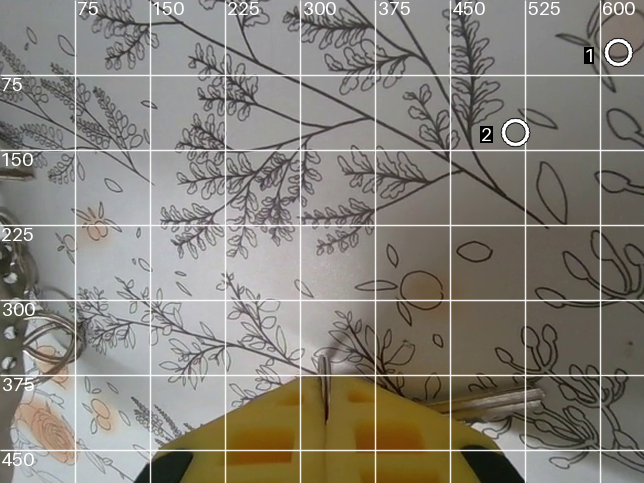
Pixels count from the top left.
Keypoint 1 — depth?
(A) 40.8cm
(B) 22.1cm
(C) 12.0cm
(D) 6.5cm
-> D
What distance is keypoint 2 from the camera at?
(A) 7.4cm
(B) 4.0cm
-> A
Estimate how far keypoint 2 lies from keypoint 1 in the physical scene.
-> 1.8cm
